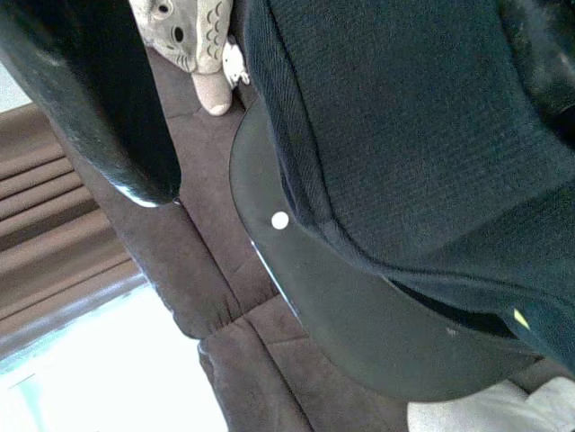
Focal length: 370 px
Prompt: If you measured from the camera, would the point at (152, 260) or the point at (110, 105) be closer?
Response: The point at (110, 105)

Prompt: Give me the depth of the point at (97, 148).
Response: 6.9cm

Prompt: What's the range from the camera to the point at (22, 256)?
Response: 123.1cm

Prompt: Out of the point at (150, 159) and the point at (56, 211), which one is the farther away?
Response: The point at (56, 211)

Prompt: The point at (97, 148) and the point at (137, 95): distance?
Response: 1.3cm

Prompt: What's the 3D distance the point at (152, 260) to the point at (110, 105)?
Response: 81.5cm

